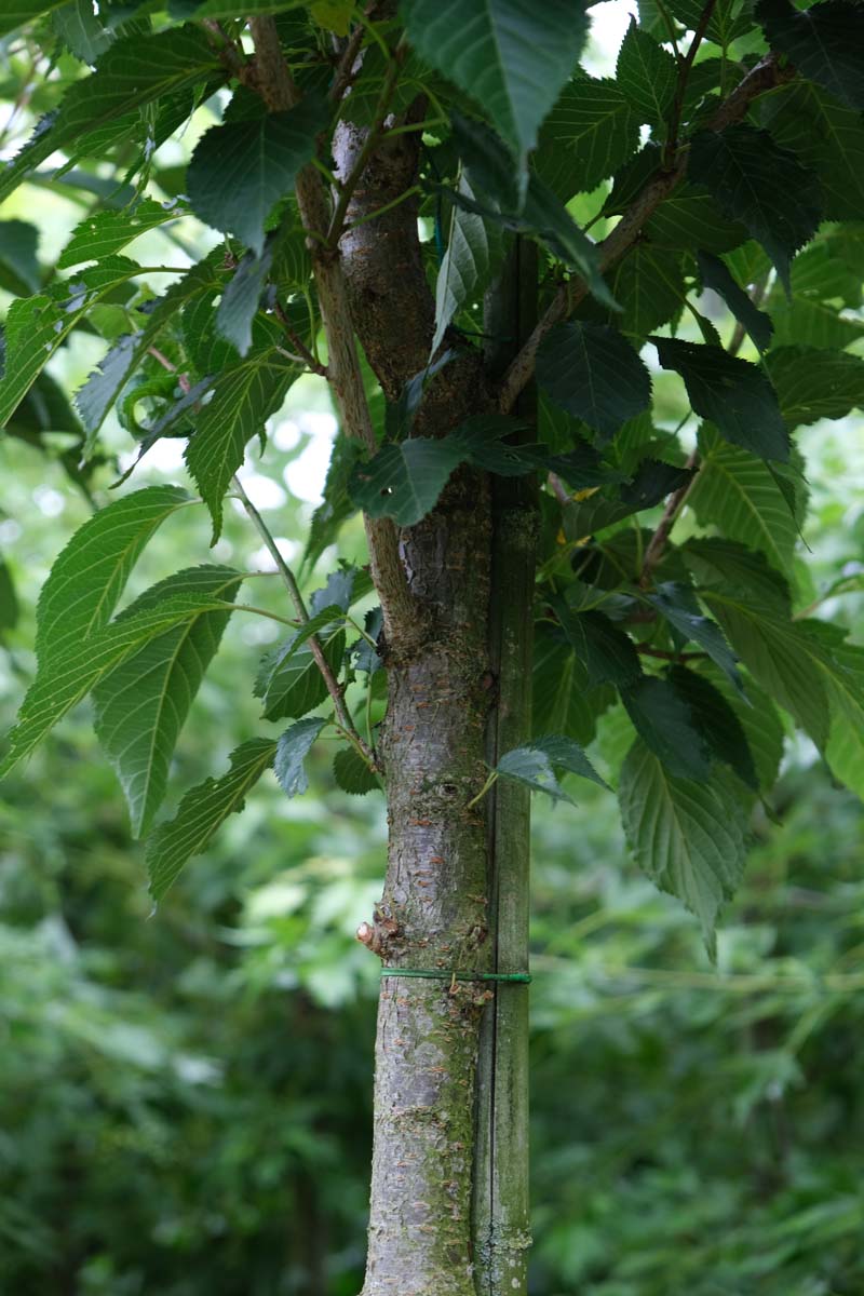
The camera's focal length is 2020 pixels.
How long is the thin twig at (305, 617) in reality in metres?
close to 0.20 meters
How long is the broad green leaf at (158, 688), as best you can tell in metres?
It's about 0.18 meters long.
